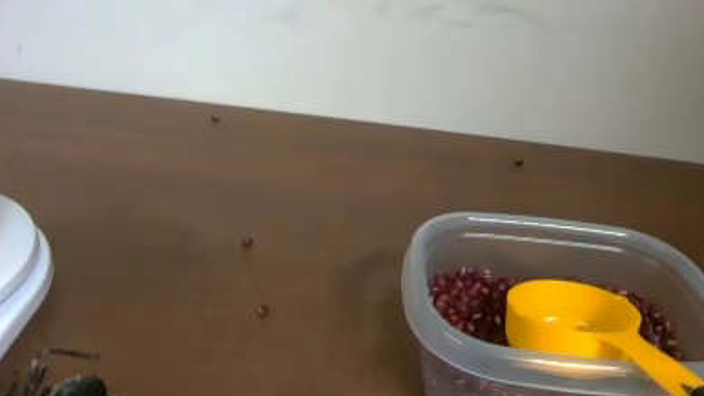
Q: distance camera the spot at (241,292)
[centimetres] Just the number.
A: 37.5
Q: From the camera, how far is the spot at (343,77)? [centimetres] Just the number.
A: 60.2
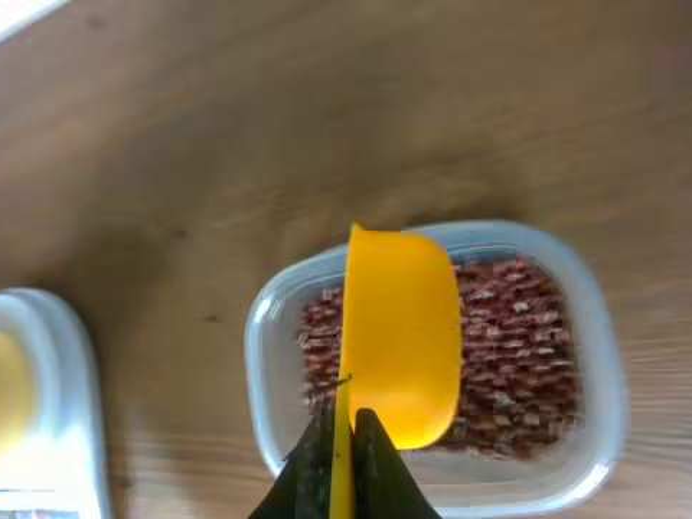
Q: distance camera the spot at (237,397)
[centimetres] Just the number.
A: 32.3
Q: From the camera, how far is the spot at (599,82)? [centimetres] Just the number.
A: 24.3
